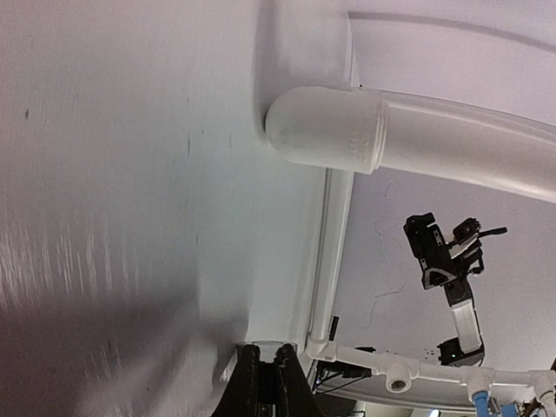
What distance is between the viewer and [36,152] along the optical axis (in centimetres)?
3.7

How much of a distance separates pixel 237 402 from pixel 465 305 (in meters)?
0.63

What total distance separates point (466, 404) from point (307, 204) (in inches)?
46.09

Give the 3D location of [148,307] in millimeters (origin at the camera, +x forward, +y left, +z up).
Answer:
(70, 32, -28)

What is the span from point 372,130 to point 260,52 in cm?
5.6

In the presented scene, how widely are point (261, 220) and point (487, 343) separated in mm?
1082

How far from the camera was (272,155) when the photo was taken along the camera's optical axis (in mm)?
145

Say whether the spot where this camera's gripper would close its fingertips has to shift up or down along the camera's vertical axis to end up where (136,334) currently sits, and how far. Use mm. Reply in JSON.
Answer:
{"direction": "up", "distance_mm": 18}

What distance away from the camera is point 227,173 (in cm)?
10.3

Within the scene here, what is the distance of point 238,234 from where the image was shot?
120 mm

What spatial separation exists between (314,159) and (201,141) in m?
0.05

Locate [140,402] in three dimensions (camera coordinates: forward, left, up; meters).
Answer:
(0.067, 0.038, -0.058)

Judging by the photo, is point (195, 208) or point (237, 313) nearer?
point (195, 208)

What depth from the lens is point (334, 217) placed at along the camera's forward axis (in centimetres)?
34.2

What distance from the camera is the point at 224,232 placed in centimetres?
10.8

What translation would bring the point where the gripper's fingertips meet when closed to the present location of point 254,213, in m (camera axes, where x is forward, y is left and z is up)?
(0.040, 0.007, 0.047)

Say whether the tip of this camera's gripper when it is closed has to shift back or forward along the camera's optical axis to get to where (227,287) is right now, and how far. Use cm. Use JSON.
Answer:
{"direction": "forward", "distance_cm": 2.3}

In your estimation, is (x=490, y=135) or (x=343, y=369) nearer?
(x=490, y=135)

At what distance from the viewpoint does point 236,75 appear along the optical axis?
97 millimetres

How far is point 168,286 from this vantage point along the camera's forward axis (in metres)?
0.08

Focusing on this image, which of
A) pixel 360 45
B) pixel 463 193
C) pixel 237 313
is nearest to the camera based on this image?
pixel 237 313

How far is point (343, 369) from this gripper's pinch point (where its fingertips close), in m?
0.76

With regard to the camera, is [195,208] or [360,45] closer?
[195,208]

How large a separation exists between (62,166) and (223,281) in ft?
0.27

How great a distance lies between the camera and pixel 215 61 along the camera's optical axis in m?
0.08

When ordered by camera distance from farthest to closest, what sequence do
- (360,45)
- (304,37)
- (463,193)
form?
(463,193), (360,45), (304,37)

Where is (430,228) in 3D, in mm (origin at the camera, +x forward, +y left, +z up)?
(516, -310, -50)
